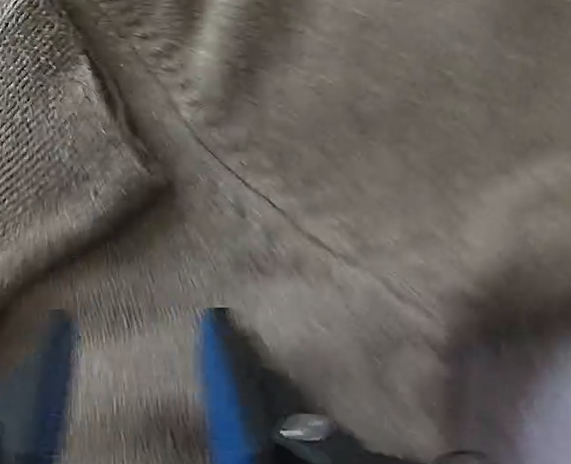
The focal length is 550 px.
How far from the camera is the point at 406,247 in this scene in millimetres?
146

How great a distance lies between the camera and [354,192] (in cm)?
15.1

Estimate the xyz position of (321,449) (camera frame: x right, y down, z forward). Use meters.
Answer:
(0.007, 0.032, 0.077)

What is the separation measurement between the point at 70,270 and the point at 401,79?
11.8cm

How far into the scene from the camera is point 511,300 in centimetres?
13.8

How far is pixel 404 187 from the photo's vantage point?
0.485 ft

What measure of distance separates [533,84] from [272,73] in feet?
0.248

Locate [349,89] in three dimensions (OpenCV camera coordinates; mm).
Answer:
(19, -39, 150)

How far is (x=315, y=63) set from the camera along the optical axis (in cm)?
15.2

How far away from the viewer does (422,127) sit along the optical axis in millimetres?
146

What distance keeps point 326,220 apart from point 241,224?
0.025 meters

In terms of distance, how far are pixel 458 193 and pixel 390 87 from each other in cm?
3.4

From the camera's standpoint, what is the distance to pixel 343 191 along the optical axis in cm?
15.2

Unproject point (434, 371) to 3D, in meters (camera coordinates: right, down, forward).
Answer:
(0.042, 0.038, 0.143)

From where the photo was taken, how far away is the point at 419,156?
147 mm

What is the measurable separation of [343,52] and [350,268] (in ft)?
0.196

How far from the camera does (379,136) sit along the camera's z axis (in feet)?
0.490
